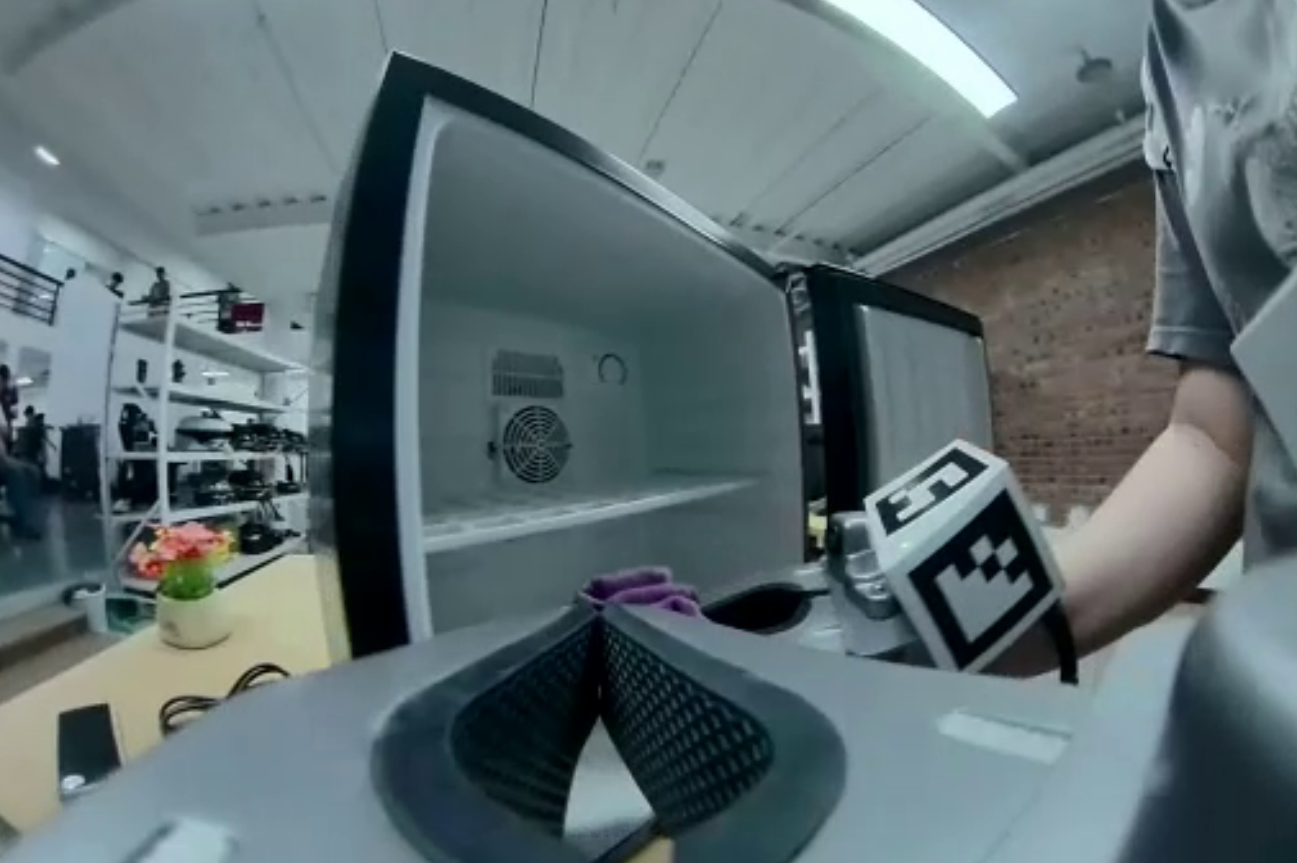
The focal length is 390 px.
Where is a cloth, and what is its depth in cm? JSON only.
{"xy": [653, 589], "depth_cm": 19.6}
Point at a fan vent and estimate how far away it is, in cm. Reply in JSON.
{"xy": [532, 437], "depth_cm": 39.8}
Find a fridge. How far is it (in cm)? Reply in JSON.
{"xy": [566, 383], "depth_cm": 44.4}
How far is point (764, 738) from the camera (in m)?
0.052
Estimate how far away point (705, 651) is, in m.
0.078
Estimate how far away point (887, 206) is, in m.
2.484
